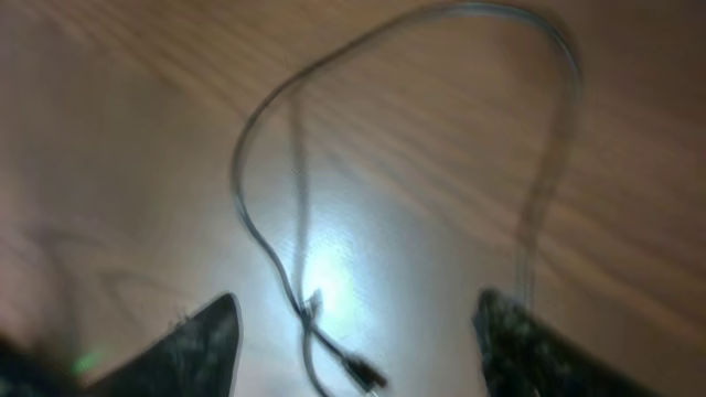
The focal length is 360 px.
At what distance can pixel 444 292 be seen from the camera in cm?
28.8

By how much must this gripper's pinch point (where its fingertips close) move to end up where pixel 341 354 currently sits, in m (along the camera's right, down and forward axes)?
(-0.007, 0.107, 0.228)

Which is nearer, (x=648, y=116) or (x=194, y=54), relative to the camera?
(x=648, y=116)

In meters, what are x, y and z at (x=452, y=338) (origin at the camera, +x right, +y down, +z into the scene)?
(0.085, 0.116, 0.293)

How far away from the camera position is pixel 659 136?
23.1 cm

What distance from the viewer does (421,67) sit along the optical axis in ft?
0.856

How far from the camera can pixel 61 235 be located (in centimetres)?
38.5

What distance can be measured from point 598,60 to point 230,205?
0.302m

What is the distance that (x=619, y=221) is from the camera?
24.6 cm

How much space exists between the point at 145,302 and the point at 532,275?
14.58 inches

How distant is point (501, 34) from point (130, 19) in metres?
0.310

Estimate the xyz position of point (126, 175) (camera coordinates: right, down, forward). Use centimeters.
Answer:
(-21.8, -2.1, 34.7)

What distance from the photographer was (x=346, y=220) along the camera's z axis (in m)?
0.297

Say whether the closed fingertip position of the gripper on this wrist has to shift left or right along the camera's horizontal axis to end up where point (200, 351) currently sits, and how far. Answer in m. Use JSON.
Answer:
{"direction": "left", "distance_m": 0.031}

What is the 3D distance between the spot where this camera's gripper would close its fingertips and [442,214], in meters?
0.197

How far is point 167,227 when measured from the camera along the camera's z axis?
346 millimetres

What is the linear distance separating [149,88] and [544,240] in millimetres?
355

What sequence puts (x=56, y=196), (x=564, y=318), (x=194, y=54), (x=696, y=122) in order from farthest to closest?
1. (x=56, y=196)
2. (x=194, y=54)
3. (x=564, y=318)
4. (x=696, y=122)

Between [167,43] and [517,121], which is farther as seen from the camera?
[167,43]

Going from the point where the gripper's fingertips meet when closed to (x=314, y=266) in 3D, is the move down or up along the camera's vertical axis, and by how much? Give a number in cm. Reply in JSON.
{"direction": "down", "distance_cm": 2.6}

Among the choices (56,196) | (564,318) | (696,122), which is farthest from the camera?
(56,196)

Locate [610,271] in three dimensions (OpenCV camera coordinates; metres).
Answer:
(0.187, 0.054, 0.254)

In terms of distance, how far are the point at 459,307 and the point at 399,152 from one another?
0.133m

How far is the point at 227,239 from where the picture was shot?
1.085ft

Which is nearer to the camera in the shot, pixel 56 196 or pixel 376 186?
pixel 376 186

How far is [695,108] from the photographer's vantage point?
22.4 cm
